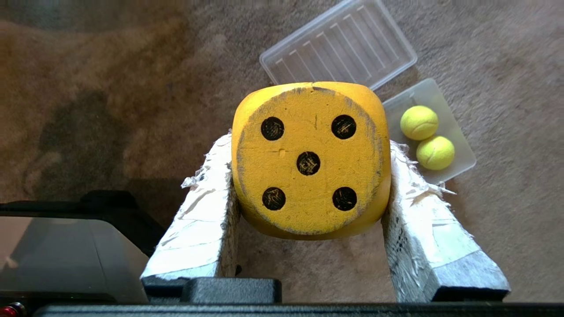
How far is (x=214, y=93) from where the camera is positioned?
0.583 m

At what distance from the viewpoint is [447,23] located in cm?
57.5

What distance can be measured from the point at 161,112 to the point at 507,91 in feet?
2.343

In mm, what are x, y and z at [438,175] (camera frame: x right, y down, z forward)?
(292, 29, 536)

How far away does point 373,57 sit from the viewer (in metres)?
0.571

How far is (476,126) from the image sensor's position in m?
0.581

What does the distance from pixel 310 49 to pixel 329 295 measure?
19.86 inches

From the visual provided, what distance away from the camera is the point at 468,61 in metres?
0.577

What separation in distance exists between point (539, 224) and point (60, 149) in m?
1.011

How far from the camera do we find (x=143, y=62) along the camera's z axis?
1.914 feet

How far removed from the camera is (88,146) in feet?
1.930

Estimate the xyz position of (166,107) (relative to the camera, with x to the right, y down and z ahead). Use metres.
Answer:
(-0.241, -0.109, 0.585)

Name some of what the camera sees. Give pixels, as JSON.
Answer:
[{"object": "yellow die", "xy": [310, 160]}]

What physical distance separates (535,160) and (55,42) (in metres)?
1.023

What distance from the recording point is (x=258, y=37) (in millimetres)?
579
